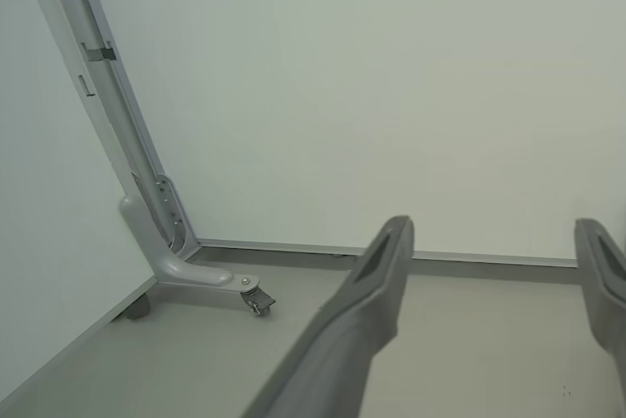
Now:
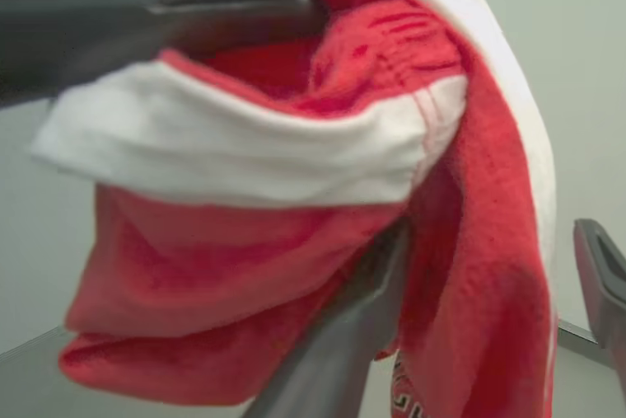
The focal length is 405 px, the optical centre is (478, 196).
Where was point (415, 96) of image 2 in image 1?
moved
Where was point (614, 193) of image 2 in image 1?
[494, 121]
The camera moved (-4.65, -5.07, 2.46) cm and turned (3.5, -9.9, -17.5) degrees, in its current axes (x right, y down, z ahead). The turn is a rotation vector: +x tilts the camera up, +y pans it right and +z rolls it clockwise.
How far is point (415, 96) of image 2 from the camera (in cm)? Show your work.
Match in image 1: it moved, so can't triangulate
Depth ≈ 7.8 cm
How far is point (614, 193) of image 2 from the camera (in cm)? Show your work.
Match in image 1: (494, 121)
Lens distortion: small
Corrected for the turn = (494, 121) rotated by (-3.5, 9.9, 17.5) degrees = (582, 164)
Shift in x = 582 - 614 = -32 px
Pixels from centre = 582 - 478 = 104 px
Depth = (focal length · move right - pixels from centre · move ahead) / shift = (405 · (-4.65) - 104 · 2.46) / (-32) = (-1883.25 - 255.84) / (-32) = -2139.09 / (-32) = 66.8 cm
